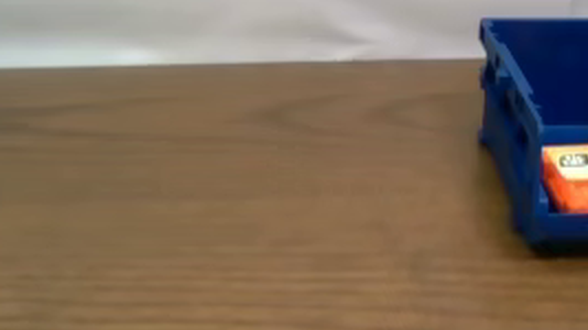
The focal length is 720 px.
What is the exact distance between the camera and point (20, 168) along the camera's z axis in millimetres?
496

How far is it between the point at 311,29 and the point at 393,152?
170mm

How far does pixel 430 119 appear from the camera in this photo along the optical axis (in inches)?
20.57

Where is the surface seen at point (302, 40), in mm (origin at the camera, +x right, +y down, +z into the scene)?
(10, -106, 614)

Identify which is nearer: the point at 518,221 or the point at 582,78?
the point at 518,221

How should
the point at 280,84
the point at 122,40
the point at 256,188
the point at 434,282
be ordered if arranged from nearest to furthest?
the point at 434,282 < the point at 256,188 < the point at 280,84 < the point at 122,40

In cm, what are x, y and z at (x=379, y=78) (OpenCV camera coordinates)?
(7.3, -7.2, 58.8)

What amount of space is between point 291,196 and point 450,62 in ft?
0.78

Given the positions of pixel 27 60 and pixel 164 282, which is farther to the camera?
pixel 27 60

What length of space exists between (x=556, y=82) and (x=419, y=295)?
20.6cm

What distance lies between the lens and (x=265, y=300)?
36.7 cm

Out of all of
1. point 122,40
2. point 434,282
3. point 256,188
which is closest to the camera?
point 434,282

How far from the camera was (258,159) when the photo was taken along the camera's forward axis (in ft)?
1.60

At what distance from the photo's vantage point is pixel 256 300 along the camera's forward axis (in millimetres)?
368

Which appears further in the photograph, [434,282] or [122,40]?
[122,40]

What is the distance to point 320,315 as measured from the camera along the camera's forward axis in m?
0.35

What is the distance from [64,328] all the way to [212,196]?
12.8 cm

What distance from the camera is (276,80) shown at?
23.51 inches

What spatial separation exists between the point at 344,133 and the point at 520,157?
161mm

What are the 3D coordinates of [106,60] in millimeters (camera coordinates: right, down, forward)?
(-161, -91, 642)

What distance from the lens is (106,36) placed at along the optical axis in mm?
631

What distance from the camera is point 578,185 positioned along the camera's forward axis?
1.244 feet

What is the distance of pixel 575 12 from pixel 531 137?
27.6 centimetres
